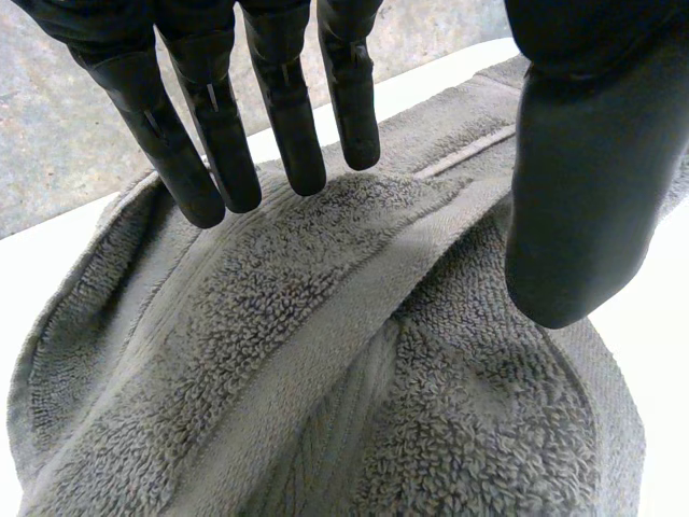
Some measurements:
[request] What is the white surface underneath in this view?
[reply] The grey cloth
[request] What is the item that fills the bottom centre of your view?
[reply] A grey towel
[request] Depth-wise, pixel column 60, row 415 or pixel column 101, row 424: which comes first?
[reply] pixel column 101, row 424
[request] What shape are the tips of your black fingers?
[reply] The fingertips are rounded.
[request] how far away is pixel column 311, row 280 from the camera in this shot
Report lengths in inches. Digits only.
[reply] 4.8
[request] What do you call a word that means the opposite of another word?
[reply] An antonym
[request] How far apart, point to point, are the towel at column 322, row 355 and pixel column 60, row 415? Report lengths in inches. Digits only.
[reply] 5.2
